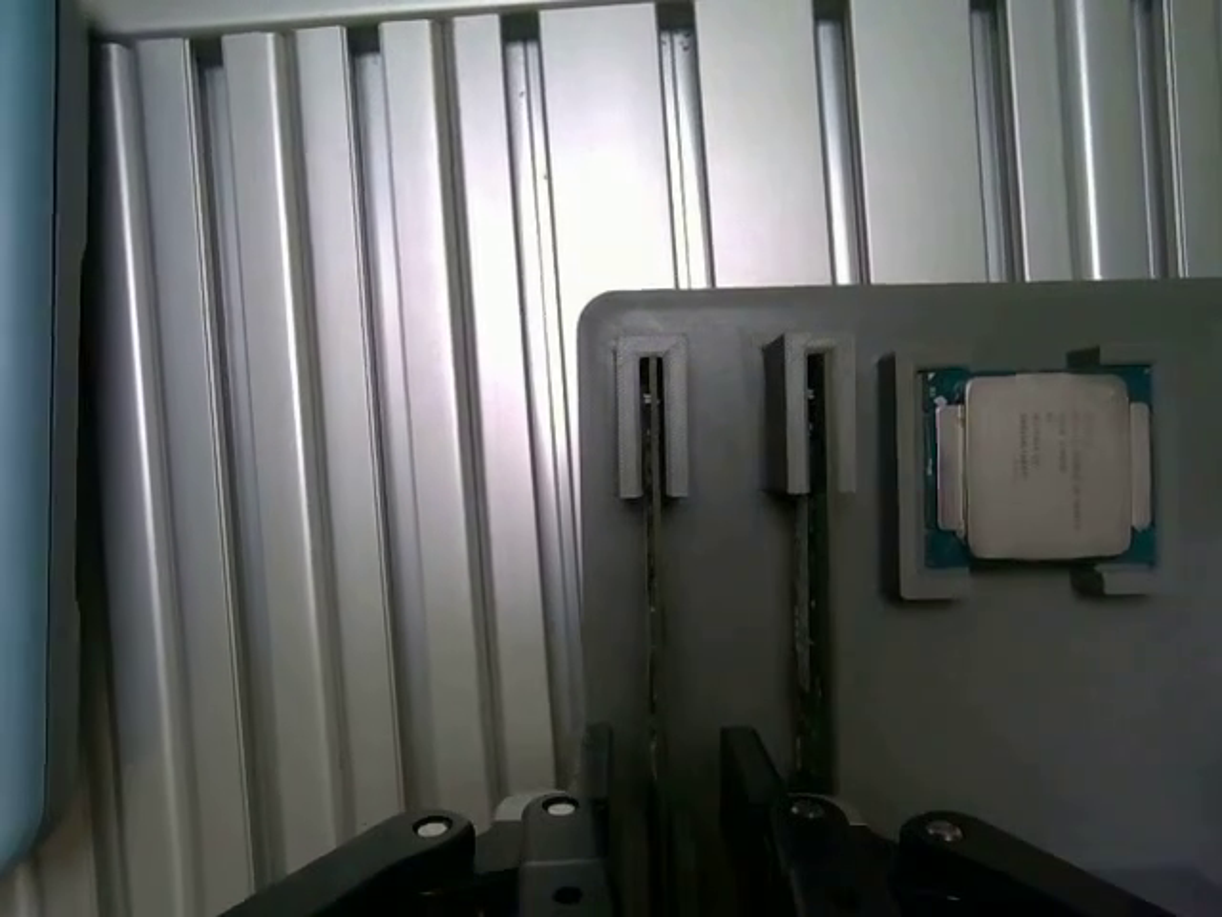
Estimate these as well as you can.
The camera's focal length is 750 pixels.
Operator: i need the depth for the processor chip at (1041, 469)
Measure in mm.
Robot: 169 mm
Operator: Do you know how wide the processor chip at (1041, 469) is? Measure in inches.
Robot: 1.5 in
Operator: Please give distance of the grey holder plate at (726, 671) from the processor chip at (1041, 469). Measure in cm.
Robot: 8.6 cm
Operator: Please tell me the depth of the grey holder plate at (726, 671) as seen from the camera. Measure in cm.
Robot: 18.3 cm
